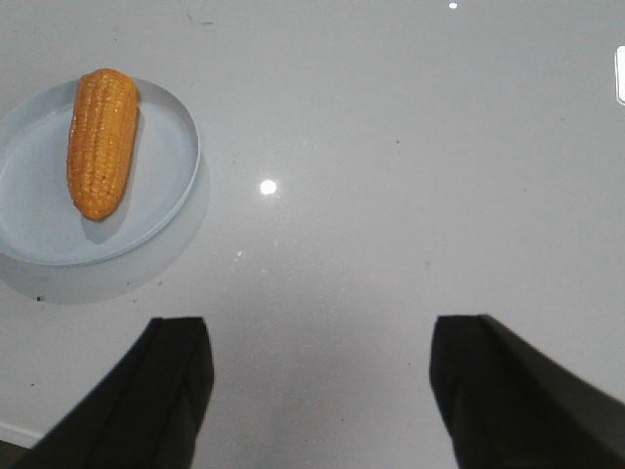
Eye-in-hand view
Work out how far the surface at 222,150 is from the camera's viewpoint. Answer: 415 millimetres
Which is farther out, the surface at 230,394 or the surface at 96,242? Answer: The surface at 96,242
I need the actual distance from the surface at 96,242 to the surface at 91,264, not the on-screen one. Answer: 18 millimetres
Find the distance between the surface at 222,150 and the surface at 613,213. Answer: 317 millimetres
